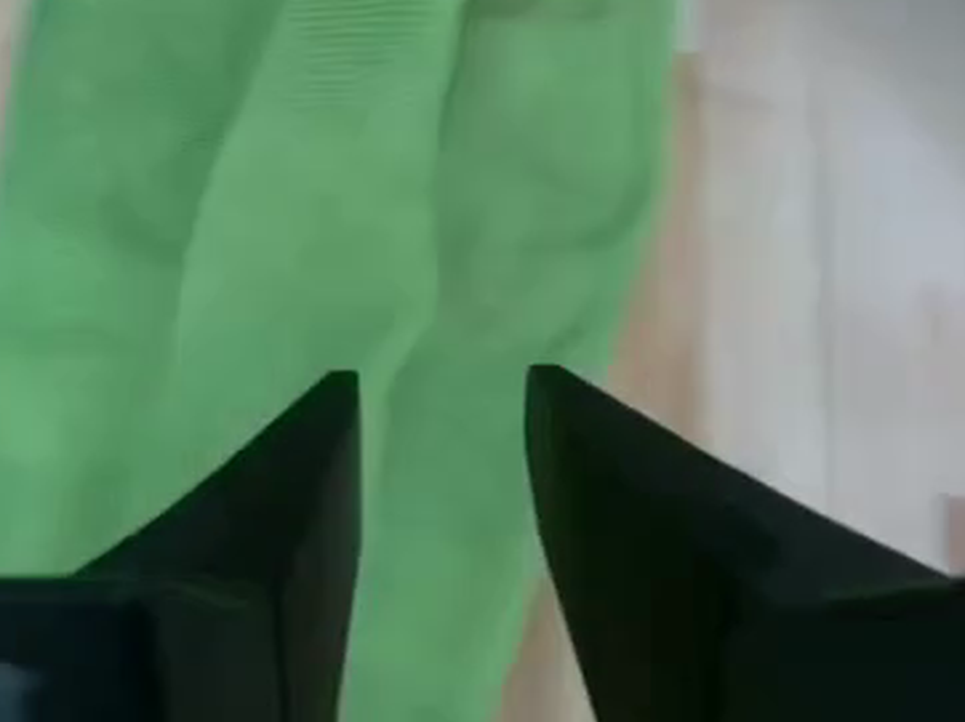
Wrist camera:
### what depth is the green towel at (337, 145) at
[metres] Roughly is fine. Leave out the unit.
0.26

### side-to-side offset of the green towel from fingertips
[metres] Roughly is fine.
0.02 left

